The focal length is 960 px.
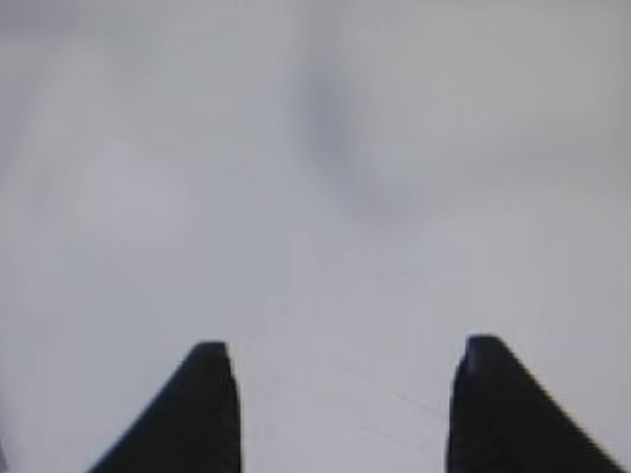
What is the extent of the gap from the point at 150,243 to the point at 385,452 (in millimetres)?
99

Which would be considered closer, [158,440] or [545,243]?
[158,440]

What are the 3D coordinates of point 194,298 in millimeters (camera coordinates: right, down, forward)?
(-38, 19, 310)

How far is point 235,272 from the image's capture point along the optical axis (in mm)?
307

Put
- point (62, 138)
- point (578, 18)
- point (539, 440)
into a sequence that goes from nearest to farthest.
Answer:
point (539, 440)
point (578, 18)
point (62, 138)

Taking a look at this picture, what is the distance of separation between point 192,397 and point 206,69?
0.209m

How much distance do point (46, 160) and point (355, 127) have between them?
100 millimetres

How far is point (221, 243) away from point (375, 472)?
3.40 inches

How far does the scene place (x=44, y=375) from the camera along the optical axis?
1.060 ft

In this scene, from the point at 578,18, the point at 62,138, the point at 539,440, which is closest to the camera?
the point at 539,440

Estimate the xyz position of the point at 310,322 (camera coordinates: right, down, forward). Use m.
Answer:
(-0.001, 0.027, 0.305)

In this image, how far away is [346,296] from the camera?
11.89 inches

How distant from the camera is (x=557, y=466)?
88 millimetres

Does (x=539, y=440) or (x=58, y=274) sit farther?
(x=58, y=274)

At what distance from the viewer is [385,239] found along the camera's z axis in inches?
11.71

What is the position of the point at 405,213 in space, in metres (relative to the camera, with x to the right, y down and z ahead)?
(0.027, -0.007, 0.295)

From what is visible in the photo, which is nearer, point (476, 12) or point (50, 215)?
point (476, 12)

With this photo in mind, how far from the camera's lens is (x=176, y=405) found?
0.330 feet

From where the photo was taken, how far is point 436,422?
30.4 centimetres

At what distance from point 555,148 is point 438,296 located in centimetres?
5.7

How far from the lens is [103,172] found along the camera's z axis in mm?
309

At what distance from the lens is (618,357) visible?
29.1cm

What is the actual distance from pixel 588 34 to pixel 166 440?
0.221 metres
